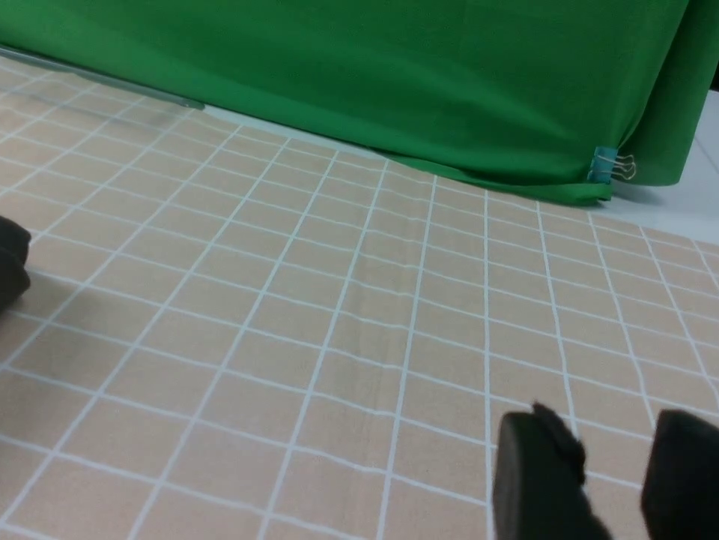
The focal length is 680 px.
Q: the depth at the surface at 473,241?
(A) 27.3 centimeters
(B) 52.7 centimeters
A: B
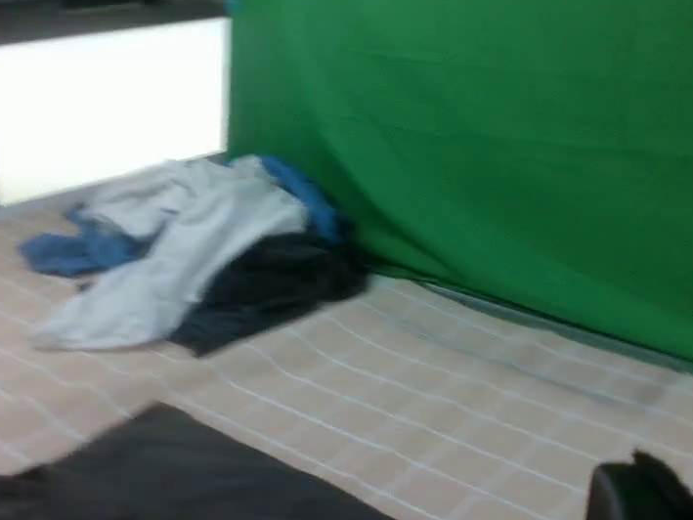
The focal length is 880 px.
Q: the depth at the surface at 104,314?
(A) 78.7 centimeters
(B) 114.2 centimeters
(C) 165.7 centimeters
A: A
